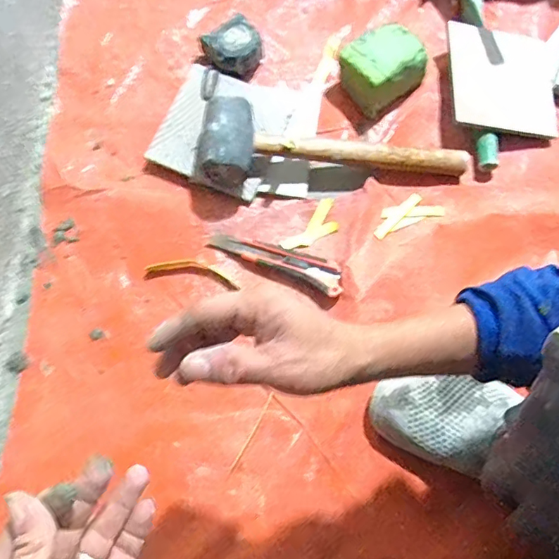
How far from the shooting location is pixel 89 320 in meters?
0.589

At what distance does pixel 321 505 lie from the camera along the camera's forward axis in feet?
1.798

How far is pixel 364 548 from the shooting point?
0.550 metres

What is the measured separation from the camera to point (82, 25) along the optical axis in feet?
2.269

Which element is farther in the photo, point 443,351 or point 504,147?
point 504,147

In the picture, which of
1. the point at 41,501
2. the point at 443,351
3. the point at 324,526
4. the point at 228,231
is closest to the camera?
the point at 41,501

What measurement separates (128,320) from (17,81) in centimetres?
31.9

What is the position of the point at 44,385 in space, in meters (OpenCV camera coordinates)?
(-0.269, 0.121, 0.577)

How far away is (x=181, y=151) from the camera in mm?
628

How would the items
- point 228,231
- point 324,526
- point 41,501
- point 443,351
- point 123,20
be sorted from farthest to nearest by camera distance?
point 123,20, point 228,231, point 324,526, point 443,351, point 41,501

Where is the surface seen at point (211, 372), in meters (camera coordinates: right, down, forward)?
(-0.041, 0.056, 0.302)

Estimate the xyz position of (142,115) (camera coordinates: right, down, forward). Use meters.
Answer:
(-0.181, -0.216, 0.664)

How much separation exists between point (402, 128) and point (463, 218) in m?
0.142

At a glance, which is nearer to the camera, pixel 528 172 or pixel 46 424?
pixel 46 424

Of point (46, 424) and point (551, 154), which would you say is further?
point (551, 154)

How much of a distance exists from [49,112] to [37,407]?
0.376 m

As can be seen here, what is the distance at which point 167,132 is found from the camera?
2.078 ft

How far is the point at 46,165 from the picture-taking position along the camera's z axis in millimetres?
638

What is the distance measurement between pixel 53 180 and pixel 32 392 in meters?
0.259

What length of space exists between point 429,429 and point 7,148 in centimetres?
57.1

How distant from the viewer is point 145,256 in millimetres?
618

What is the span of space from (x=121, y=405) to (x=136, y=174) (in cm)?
28.9

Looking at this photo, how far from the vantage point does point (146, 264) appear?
61.4 centimetres
